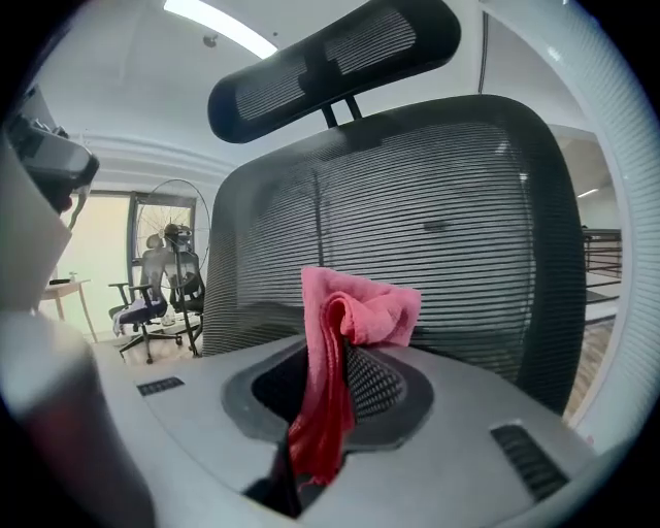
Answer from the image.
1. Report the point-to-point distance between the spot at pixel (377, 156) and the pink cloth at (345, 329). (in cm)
About 19.6 centimetres
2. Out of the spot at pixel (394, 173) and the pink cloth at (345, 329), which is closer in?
The pink cloth at (345, 329)
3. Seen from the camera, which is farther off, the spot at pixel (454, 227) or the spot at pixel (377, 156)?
The spot at pixel (377, 156)
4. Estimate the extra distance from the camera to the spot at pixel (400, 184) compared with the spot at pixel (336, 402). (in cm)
About 6.4 centimetres
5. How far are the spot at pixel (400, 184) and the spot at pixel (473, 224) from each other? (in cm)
About 8.3 centimetres
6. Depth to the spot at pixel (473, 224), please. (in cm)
About 11.0 centimetres
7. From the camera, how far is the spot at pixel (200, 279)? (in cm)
About 151.8 centimetres
